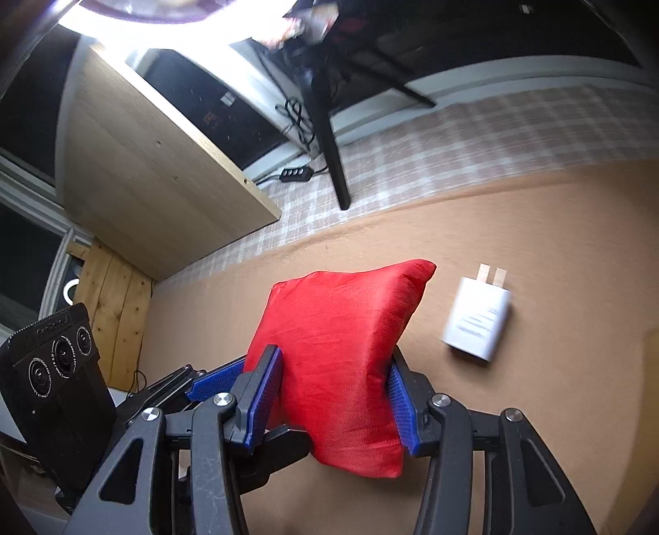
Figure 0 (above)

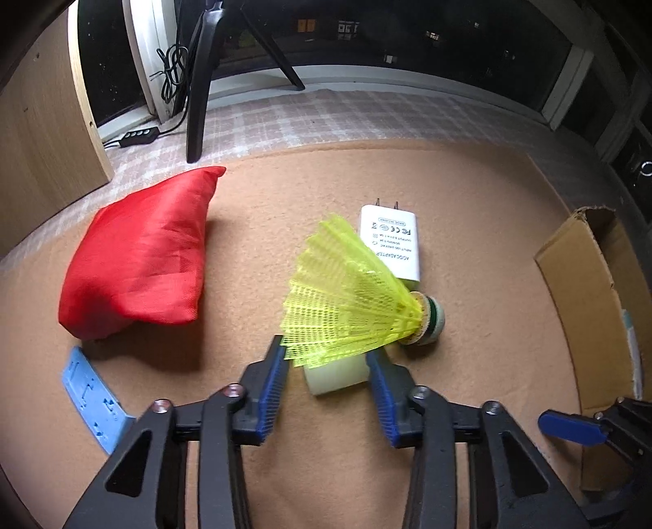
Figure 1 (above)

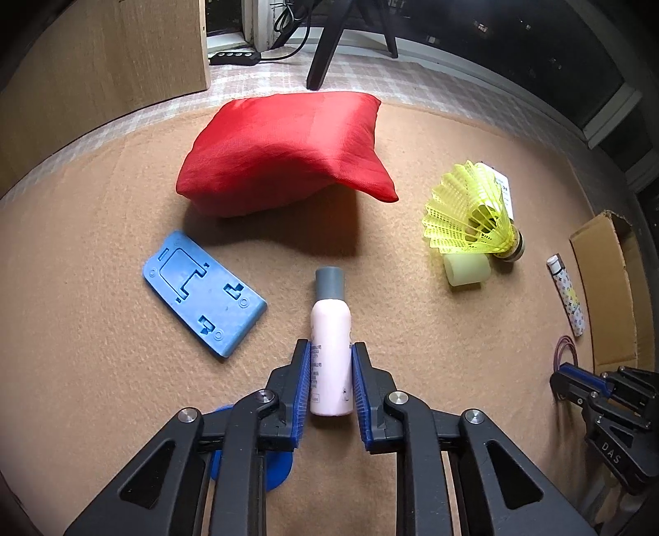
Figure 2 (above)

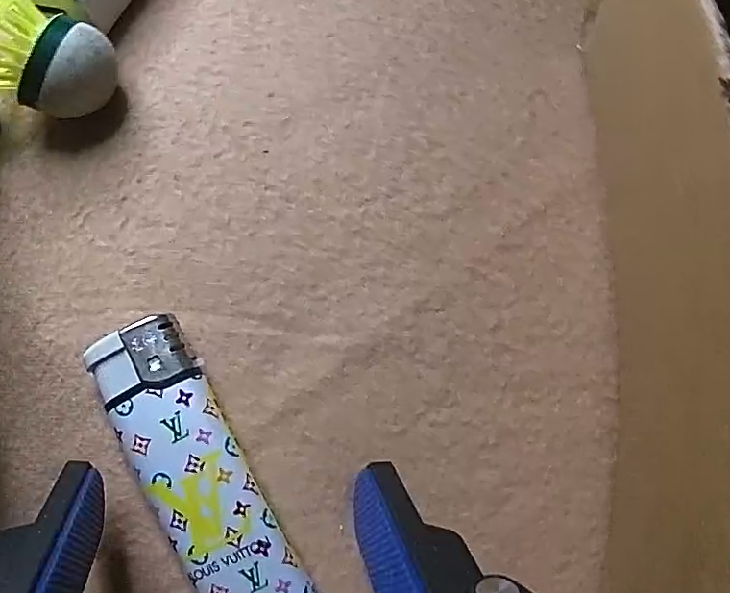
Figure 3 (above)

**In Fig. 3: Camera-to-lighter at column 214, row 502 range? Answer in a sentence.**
The lighter at column 214, row 502 has a depth from the camera of 11.4 cm.

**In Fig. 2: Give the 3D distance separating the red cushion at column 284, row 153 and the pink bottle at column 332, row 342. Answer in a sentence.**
A straight line from the red cushion at column 284, row 153 to the pink bottle at column 332, row 342 would be 8.9 cm long.

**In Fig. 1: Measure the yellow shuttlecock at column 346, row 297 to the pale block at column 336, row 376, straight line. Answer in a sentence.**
A string stretched from the yellow shuttlecock at column 346, row 297 to the pale block at column 336, row 376 would measure 4.8 cm.

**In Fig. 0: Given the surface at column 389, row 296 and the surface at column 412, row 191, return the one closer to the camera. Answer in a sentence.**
Weighing the surface at column 389, row 296 against the surface at column 412, row 191 for camera distance, the nearer is the surface at column 389, row 296.

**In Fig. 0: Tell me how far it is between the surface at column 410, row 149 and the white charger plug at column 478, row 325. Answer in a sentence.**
The straight-line distance between the surface at column 410, row 149 and the white charger plug at column 478, row 325 is 21.4 cm.

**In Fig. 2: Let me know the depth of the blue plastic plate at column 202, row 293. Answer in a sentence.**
The picture puts the blue plastic plate at column 202, row 293 at a depth of 12.0 cm.

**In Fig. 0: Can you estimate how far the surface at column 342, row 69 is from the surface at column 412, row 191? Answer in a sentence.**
The straight-line distance between the surface at column 412, row 191 and the surface at column 342, row 69 is 15.7 cm.

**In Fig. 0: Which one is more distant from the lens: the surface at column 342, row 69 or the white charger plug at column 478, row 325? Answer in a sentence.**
In terms of distance to the camera, between the surface at column 342, row 69 and the white charger plug at column 478, row 325 the larger belongs to the surface at column 342, row 69.

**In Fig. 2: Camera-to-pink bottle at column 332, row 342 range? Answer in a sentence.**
As far as I can tell, the pink bottle at column 332, row 342 is 11.0 cm from the camera.

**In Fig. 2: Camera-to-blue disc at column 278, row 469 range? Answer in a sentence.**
The estimated depth of the blue disc at column 278, row 469 from the camera is 9.3 cm.

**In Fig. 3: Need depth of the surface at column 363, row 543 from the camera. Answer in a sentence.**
Relative to the camera, the surface at column 363, row 543 sits at a depth of 11.0 cm.

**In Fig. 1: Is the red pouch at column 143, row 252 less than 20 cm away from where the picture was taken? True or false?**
true

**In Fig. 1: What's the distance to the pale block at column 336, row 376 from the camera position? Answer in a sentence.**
The depth at the pale block at column 336, row 376 is 11.1 cm.

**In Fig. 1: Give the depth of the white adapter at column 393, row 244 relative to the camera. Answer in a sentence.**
Seen from the camera, the white adapter at column 393, row 244 lies at a depth of 13.0 cm.

